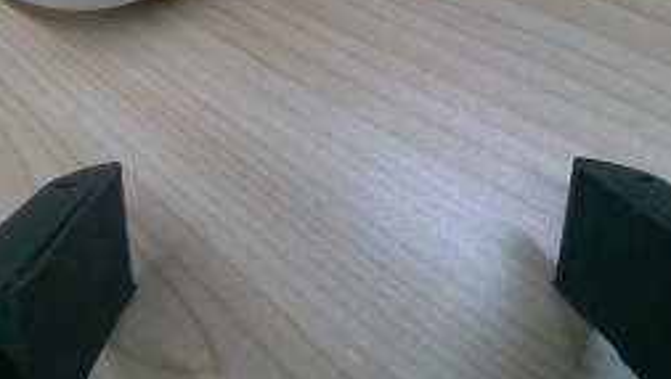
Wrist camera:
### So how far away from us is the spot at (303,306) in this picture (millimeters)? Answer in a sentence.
The camera is separated from the spot at (303,306) by 106 millimeters.

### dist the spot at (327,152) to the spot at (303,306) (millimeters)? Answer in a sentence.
The straight-line distance between the spot at (327,152) and the spot at (303,306) is 32 millimeters.

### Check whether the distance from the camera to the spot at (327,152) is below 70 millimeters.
nope

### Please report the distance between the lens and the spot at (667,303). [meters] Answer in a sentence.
The spot at (667,303) is at a depth of 0.073 meters.

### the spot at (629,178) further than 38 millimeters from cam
yep

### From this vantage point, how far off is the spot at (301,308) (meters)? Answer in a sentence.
The depth of the spot at (301,308) is 0.106 meters.

